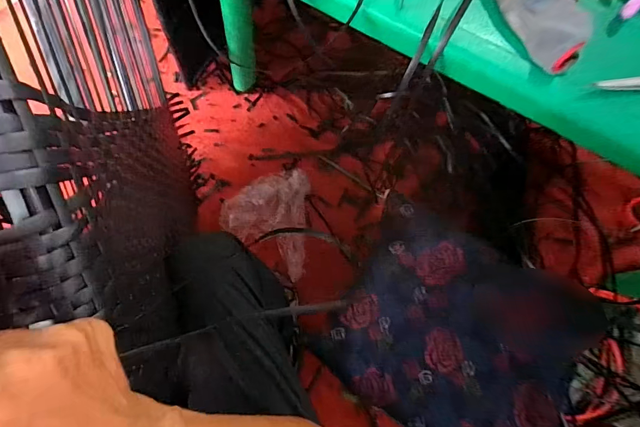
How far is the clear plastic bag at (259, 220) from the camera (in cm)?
85.2
